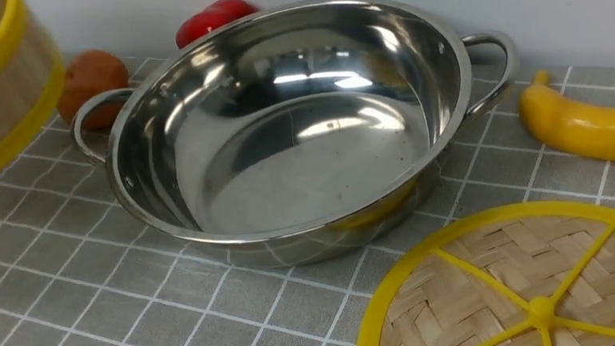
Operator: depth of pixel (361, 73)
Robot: From the viewpoint of this photo, pixel (361, 73) is 61.4 cm away.
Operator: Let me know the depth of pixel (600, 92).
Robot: From where the picture was taken, pixel (600, 92) is about 55.6 cm away.
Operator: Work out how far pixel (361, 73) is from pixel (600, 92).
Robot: Straight-line distance, pixel (361, 73) to pixel (600, 92): 19.2 cm.
